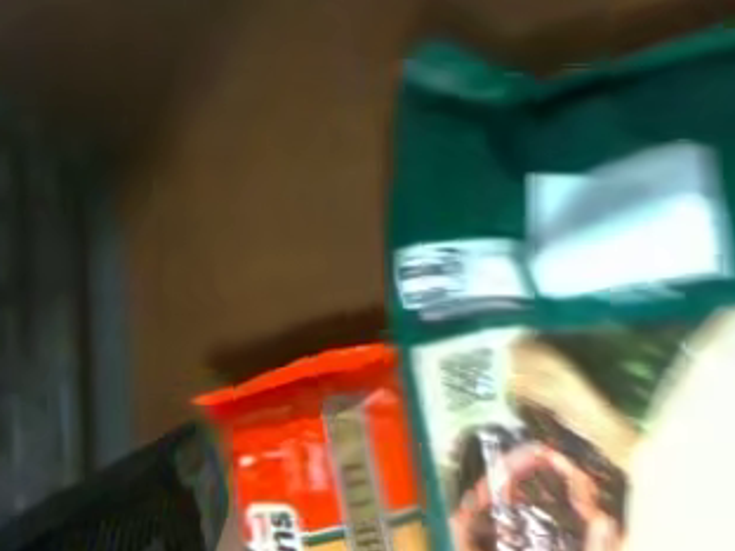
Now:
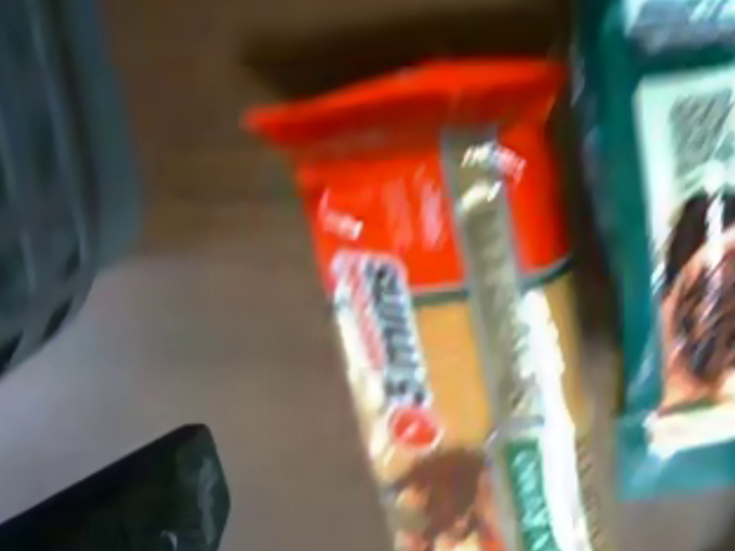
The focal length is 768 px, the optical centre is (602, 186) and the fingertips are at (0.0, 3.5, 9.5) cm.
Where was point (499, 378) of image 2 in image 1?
out of view
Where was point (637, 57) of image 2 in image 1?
[411, 331]
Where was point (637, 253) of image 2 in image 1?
[430, 482]
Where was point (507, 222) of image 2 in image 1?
[373, 470]
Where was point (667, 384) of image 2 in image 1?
out of view
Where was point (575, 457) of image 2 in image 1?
out of view
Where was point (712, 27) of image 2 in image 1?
[459, 305]
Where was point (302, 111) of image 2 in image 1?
[232, 395]
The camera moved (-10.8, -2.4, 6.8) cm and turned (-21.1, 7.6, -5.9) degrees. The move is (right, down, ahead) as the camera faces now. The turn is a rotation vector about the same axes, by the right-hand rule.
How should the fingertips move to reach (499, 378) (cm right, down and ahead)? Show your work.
Same point in image 1: out of view, so can't triangulate
Depth: about 25.3 cm
Right of the camera = (x - centre x) * depth / focal length = (499 - 602) * 25.3 / 768 = -3.4 cm
Down from the camera = (y - centre y) * depth / focal length = (378 - 186) * 25.3 / 768 = 6.3 cm
From the fingertips = (right, down, depth) - fingertips = (-3.4, 6.3, 25.3) - (0.0, 3.5, 9.5) = (-3.4, 2.8, 15.8) cm
Between the fingers? no
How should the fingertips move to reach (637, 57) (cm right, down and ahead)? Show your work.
Same point in image 1: (411, 331)
Lens distortion: small
Corrected for the turn = (411, 331) rotated by (21.1, -7.6, 5.9) degrees = (297, 18)
Disparity in x = 297 - 637 = -340 px
Pixels from centre = 297 - 602 = -305 px
Depth = (focal length * move right - pixels from centre * move ahead) / disparity = (768 * (-10.8) - (-305) * 6.8) / (-340) = (-8294.4 - (-2074)) / (-340) = -6220.4 / (-340) = 18.3 cm
Right of the camera = (x - centre x) * depth / focal length = (637 - 602) * 18.3 / 768 = 0.8 cm
Down from the camera = (y - centre y) * depth / focal length = (57 - 186) * 18.3 / 768 = -3.1 cm
From the fingertips = (right, down, depth) - fingertips = (0.8, -3.1, 18.3) - (0.0, 3.5, 9.5) = (0.8, -6.6, 8.8) cm
Between the fingers? no
